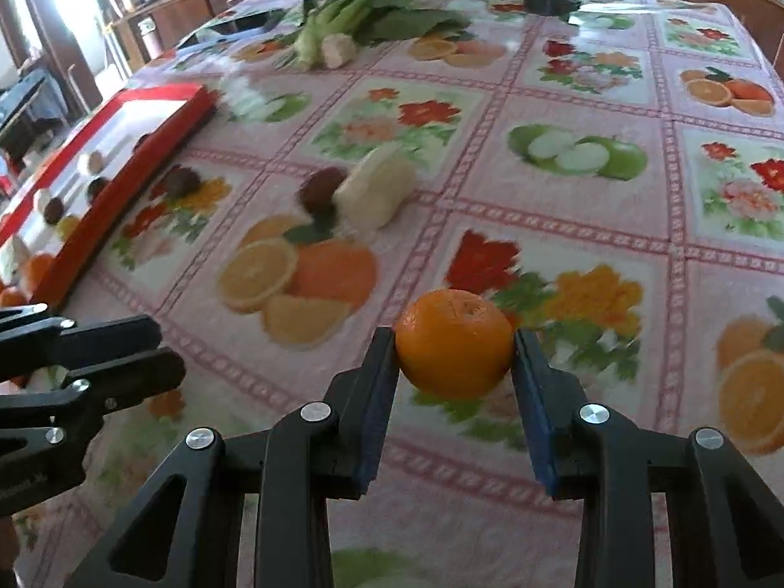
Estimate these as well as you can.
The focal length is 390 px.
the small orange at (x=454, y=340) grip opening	3.4 centimeters
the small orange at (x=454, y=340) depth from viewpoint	10.3 centimeters
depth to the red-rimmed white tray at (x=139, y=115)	31.9 centimeters
